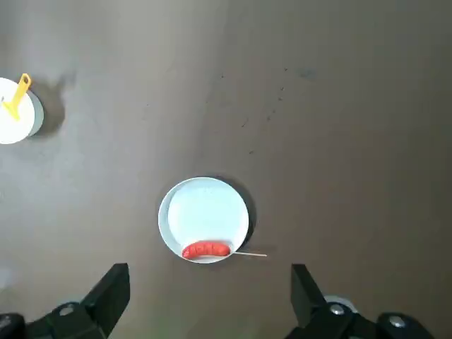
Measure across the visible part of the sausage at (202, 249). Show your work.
Physical size ≈ 9.4 cm
Edges: (183, 251), (229, 247)
Size in pixels = √((229 - 183)² + (251 - 247)²) = 46 px
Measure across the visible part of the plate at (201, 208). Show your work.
Physical size ≈ 18.3 cm
Edges: (158, 220), (248, 220)
Size in pixels = 248 - 158 = 90 px
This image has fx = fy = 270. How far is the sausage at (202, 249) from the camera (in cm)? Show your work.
Depth = focal length × physical size / size in pixels = 270 × 9.4 / 46 = 55.2 cm
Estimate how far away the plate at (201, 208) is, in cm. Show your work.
Depth = focal length × physical size / size in pixels = 270 × 18.3 / 90 = 54.9 cm
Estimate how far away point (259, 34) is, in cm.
51.1
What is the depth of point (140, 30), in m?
0.513
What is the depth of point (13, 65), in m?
0.527
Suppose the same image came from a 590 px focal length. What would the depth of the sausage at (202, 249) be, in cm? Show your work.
Depth = focal length × physical size / size in pixels = 590 × 9.4 / 46 = 120.6 cm
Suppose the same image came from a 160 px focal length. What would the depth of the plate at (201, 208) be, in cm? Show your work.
Depth = focal length × physical size / size in pixels = 160 × 18.3 / 90 = 32.5 cm
